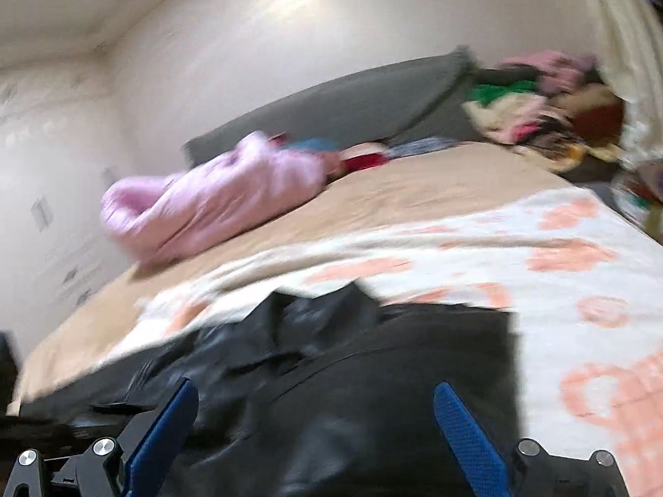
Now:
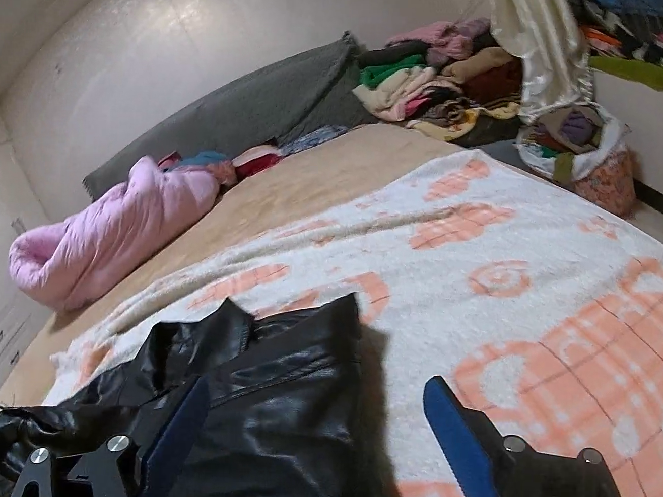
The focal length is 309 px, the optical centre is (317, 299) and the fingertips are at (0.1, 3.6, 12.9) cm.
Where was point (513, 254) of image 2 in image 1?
[615, 292]
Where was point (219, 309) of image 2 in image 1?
[344, 289]
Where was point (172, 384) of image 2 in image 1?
[290, 349]
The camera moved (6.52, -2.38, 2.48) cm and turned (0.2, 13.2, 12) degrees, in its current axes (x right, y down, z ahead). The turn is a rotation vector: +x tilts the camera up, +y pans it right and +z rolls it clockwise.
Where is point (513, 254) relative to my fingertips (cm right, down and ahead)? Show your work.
Match in image 1: (615, 292)
Lens distortion: too large to triangulate
Estimated depth ≈ 27.1 cm
Right of the camera ≈ 20.3 cm
Down from the camera ≈ -4.7 cm
From the fingertips = (right, down, depth) - fingertips = (20.3, -4.7, 27.1) - (0.1, 3.6, 12.9) = (20.2, -8.3, 14.2) cm
Between the fingers? no
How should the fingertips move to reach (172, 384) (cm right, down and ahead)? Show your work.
Match in image 1: (290, 349)
Lens distortion: too large to triangulate
Estimated depth ≈ 30.4 cm
Right of the camera ≈ -16.0 cm
Down from the camera ≈ 9.4 cm
From the fingertips = (right, down, depth) - fingertips = (-16.0, 9.4, 30.4) - (0.1, 3.6, 12.9) = (-16.1, 5.8, 17.5) cm
Between the fingers? no
